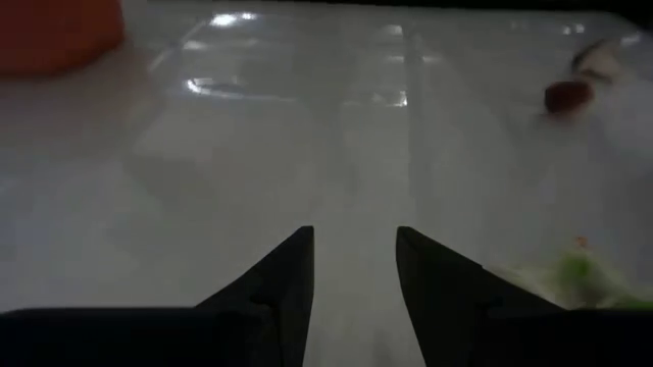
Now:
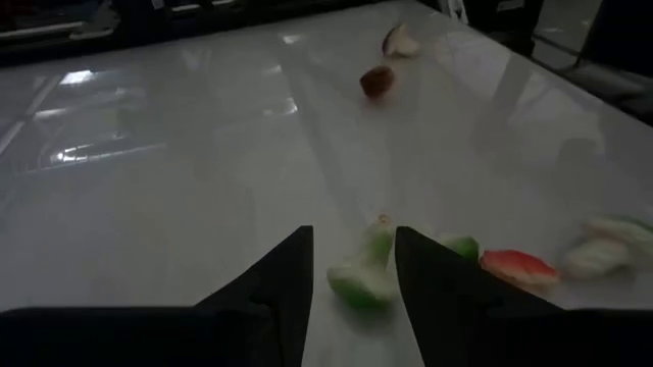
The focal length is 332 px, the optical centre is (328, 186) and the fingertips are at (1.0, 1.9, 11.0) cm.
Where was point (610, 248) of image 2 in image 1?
out of view
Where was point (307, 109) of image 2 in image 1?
[454, 108]
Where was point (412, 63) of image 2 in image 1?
[609, 85]
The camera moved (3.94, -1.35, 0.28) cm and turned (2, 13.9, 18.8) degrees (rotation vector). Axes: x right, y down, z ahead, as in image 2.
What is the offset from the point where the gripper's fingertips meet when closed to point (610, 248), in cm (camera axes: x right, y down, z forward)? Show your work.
In image 1: out of view, so can't triangulate
Estimated depth: about 13.3 cm
Right of the camera: about 11.5 cm
Down from the camera: about 2.5 cm
Offset = (right, down, depth) - fingertips = (11.5, 2.5, 13.3) - (1.0, 1.9, 11.0) = (10.5, 0.6, 2.3) cm
If I closed now, would that point be between the fingertips? no
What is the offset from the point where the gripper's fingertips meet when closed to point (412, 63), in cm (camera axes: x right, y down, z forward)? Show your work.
In image 1: (609, 85)
Lens distortion: small
Corrected for the turn = (609, 85) rotated by (-2, -13.9, -18.8) degrees = (455, 50)
Shift in x = 455 - 412 = 43 px
Pixels from centre = 455 - 328 = 127 px
Depth = (focal length * move right - pixels from centre * move ahead) / shift = (332 * 3.94 - 127 * 0.28) / 43 = (1308.08 - 35.56) / 43 = 1272.52 / 43 = 29.6 cm
Right of the camera = (x - centre x) * depth / focal length = (412 - 328) * 29.6 / 332 = 7.5 cm
Down from the camera = (y - centre y) * depth / focal length = (63 - 186) * 29.6 / 332 = -11.0 cm
Offset = (right, down, depth) - fingertips = (7.5, -11.0, 29.6) - (1.0, 1.9, 11.0) = (6.5, -12.9, 18.6) cm
If I closed now, would that point be between the fingertips? no
